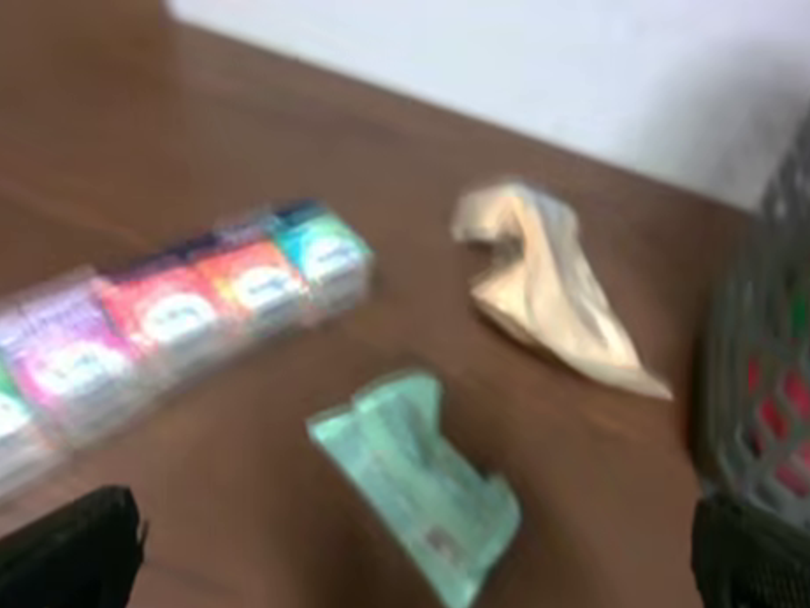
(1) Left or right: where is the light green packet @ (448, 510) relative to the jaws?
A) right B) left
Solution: A)
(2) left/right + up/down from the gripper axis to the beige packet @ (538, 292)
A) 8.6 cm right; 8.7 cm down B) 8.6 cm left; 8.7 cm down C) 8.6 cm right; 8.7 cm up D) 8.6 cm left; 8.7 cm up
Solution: A)
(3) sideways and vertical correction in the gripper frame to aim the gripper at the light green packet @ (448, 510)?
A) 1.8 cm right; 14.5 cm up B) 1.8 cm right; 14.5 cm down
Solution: B)
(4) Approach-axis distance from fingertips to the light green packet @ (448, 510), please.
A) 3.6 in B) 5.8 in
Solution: B)
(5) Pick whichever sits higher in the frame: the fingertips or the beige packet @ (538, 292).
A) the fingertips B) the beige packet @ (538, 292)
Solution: B)
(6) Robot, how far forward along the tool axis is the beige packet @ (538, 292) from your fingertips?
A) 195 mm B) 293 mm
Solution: B)
